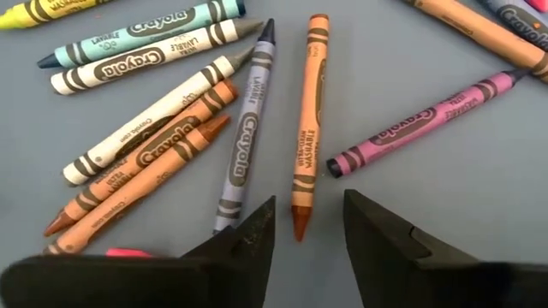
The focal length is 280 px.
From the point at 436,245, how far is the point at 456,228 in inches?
2.15

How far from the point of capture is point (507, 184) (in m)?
0.11

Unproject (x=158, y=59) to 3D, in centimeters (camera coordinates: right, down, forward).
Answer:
(-4.9, -4.1, 11.5)

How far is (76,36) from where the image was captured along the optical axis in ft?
0.40

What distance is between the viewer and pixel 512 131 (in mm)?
113

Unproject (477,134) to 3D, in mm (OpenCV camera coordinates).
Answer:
(82, -9, 113)

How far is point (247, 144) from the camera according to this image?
0.356 feet

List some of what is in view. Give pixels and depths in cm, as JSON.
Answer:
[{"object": "orange crayon", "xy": [309, 111], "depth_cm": 10.8}, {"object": "grey crayon", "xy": [244, 136], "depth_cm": 10.9}]

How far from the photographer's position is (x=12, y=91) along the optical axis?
11.7 cm

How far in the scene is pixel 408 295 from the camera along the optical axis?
61 millimetres

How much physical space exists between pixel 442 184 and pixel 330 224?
0.156 ft

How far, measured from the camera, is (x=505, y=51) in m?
0.11

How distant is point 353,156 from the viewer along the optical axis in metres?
0.11

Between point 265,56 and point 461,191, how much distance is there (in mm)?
96

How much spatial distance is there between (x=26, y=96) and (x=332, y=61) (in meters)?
0.13
